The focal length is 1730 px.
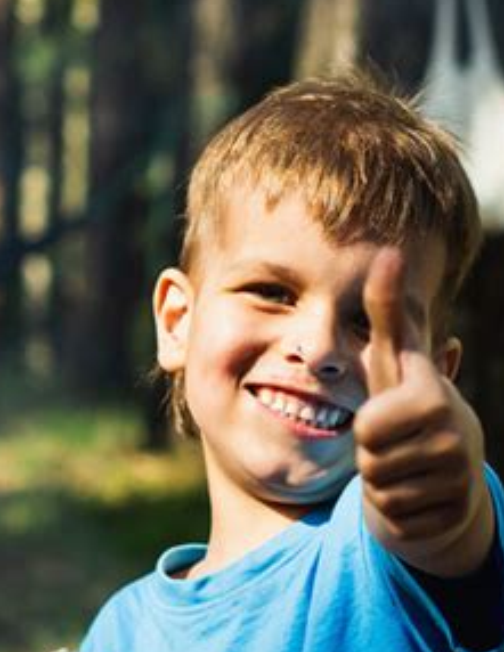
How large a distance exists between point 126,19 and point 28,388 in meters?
5.03

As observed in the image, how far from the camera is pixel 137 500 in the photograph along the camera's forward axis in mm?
10849

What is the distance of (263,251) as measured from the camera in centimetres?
181

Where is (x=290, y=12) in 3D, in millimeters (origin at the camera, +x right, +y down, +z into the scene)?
(576, -4644, 25781)

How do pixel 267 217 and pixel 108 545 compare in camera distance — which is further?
pixel 108 545

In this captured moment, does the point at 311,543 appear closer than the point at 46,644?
Yes

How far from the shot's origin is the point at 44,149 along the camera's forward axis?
35292mm

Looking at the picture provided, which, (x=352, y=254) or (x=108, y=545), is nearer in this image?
(x=352, y=254)

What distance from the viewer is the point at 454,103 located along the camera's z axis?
483cm

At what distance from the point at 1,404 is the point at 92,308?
4.95ft

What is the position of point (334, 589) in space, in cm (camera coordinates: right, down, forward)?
(8, 27, 174)

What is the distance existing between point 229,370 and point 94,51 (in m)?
17.6

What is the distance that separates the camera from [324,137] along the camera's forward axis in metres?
1.84

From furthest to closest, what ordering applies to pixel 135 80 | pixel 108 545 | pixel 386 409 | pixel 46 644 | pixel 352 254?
pixel 135 80 → pixel 108 545 → pixel 46 644 → pixel 352 254 → pixel 386 409

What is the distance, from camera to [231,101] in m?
8.28

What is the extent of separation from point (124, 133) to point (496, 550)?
16066 millimetres

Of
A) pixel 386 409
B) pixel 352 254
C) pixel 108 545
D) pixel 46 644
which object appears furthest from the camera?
pixel 108 545

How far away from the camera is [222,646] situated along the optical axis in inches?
72.4

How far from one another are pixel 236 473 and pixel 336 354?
222 millimetres

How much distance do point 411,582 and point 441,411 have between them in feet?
1.05

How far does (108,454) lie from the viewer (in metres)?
13.3

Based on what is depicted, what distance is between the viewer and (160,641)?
1942mm

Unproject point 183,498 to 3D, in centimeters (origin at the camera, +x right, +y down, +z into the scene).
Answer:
(-41, 103, 1029)
